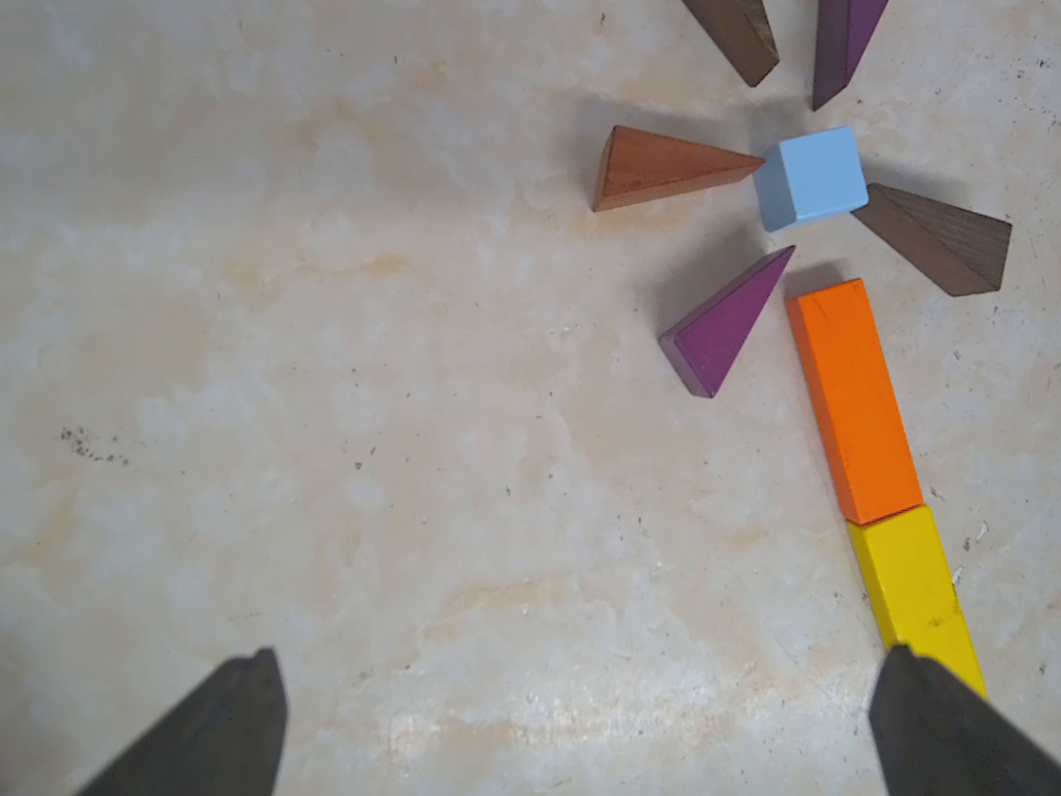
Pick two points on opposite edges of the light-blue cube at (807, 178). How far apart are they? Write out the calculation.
Real size: about 3.0 cm
Opposite edges: (797, 137), (818, 219)
Size in the image = sqrt((818 - 797)^2 + (219 - 137)^2) = 85 px
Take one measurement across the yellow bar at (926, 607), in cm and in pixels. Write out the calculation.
Real size: about 3.3 cm
Opposite edges: (878, 622), (958, 598)
Size in the image = sqrt((958 - 878)^2 + (622 - 598)^2) = 84 px
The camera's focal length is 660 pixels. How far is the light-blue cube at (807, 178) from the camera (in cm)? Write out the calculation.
Depth = focal length * real size / size in the image = 660 * 3.0 / 85 = 23.3 cm
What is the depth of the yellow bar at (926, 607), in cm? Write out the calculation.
Depth = focal length * real size / size in the image = 660 * 3.3 / 84 = 25.9 cm
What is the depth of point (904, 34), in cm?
28.7
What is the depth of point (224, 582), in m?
0.25
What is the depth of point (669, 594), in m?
0.27
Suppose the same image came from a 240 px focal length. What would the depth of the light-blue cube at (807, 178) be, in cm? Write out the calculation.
Depth = focal length * real size / size in the image = 240 * 3.0 / 85 = 8.5 cm
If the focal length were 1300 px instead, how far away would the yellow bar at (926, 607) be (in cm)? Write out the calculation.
Depth = focal length * real size / size in the image = 1300 * 3.3 / 84 = 51.1 cm
